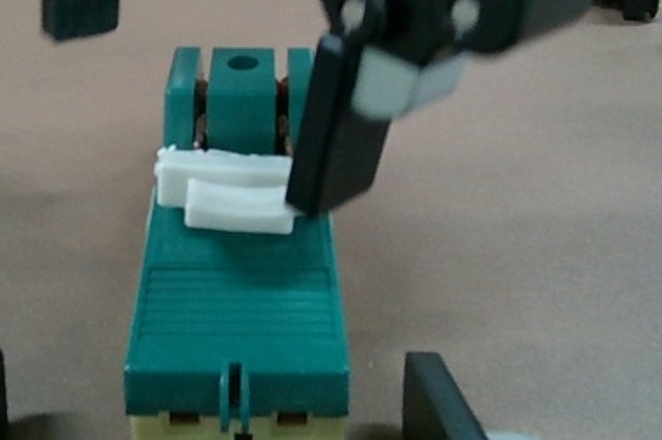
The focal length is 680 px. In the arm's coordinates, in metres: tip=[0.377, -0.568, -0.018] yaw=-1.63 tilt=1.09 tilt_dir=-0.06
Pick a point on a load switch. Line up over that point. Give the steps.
Load switch: at (240, 306)
Going straight down, the gripper lands at: (205, 392)
Error right in the picture ≈ 0.009 m
Error up in the picture ≈ -0.009 m (measured in the arm's xy plane; from this camera angle, the point appears above the landing spot)
Picture right, in the arm's axes = (cos(yaw), sin(yaw)) = (cos(-1.63), sin(-1.63)) = (-0.059, -0.998)
Picture up, in the arm's axes = (-sin(yaw), cos(yaw)) = (0.998, -0.059)
Move = error right · picture right + error up · picture up = 0.009 · (-0.059, -0.998) + (-0.009) · (0.998, -0.059) = (-0.010, -0.008) m
New position = tip + move = (0.377, -0.568) + (-0.010, -0.008) = (0.367, -0.576) m
Length of the move = √((-0.010)² + (-0.008)²) = 0.013 m
Lined up before moving (within 0.02 m)? 0.013 < 0.02, so yes
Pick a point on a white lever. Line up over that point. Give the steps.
White lever: at (227, 191)
Going straight down, the gripper lands at: (205, 392)
Error right in the picture ≈ 0.006 m
Error up in the picture ≈ 0.012 m
Picture right, in the arm's axes = (cos(yaw), sin(yaw)) = (cos(-1.63), sin(-1.63)) = (-0.059, -0.998)
Picture up, in the arm's axes = (-sin(yaw), cos(yaw)) = (0.998, -0.059)
Move = error right · picture right + error up · picture up = 0.006 · (-0.059, -0.998) + 0.012 · (0.998, -0.059) = (0.012, -0.007) m
New position = tip + move = (0.377, -0.568) + (0.012, -0.007) = (0.389, -0.575) m
Length of the move = √(0.012² + (-0.007)²) = 0.014 m
Lined up before moving (within 0.02 m)? 0.014 < 0.02, so yes
